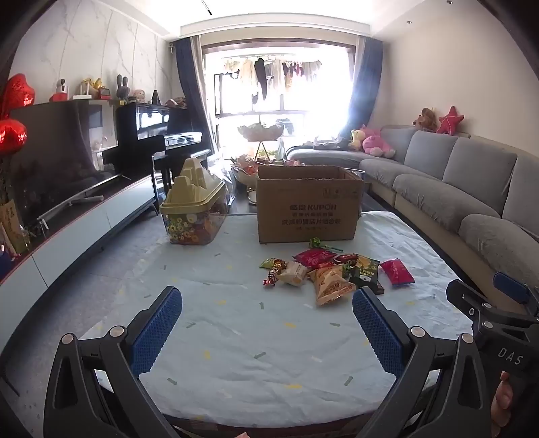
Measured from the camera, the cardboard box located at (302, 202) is 425 millimetres away.
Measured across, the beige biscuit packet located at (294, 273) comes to 35 millimetres.
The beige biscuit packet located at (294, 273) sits 335 millimetres from the camera.
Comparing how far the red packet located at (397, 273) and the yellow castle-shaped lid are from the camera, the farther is the yellow castle-shaped lid.
